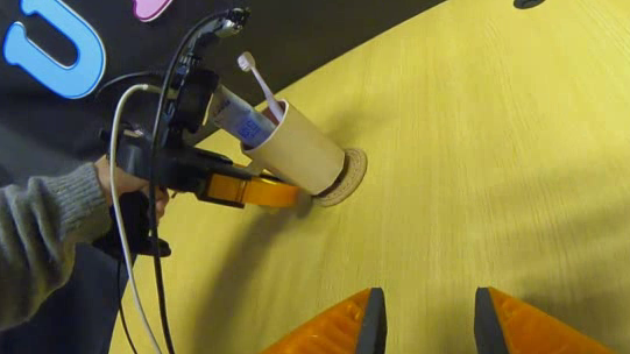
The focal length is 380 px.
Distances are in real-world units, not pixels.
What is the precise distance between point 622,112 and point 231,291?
493mm

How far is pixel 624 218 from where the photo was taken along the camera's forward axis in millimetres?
179

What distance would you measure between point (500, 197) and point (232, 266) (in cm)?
37.6

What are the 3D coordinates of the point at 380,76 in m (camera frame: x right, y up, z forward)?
(0.096, 0.174, 0.544)

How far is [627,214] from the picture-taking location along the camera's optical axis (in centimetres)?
17.8

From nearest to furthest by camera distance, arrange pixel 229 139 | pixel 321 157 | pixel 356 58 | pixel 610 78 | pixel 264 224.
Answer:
1. pixel 610 78
2. pixel 321 157
3. pixel 264 224
4. pixel 356 58
5. pixel 229 139

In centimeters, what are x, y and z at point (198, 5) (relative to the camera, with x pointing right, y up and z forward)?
(-23.3, 33.4, 59.4)

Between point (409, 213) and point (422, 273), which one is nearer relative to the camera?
point (422, 273)

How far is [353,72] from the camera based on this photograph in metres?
0.613

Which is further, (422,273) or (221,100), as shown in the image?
(221,100)

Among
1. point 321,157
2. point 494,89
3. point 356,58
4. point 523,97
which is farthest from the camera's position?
point 356,58

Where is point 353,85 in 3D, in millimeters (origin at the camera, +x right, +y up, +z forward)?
(59, 166, 584)

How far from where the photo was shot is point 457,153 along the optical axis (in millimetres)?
336

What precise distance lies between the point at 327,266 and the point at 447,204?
0.465ft

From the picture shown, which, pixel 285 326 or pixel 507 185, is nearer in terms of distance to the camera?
pixel 507 185

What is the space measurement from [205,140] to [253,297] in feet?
2.163

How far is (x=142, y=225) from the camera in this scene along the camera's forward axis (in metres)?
0.358

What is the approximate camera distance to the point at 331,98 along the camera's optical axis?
0.613 meters

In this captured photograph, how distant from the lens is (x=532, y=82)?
1.021 feet

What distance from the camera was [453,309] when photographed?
0.244 m

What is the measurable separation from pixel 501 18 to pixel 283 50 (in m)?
0.417

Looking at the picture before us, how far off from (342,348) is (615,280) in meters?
0.175

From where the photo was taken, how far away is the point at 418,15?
0.587m
